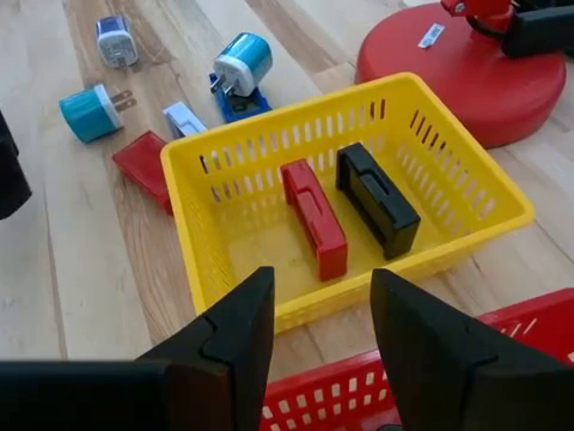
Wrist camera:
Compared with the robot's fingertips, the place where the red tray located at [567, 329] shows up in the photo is lower.
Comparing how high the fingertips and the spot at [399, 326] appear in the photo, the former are higher.
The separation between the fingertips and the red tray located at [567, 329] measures 12 cm.
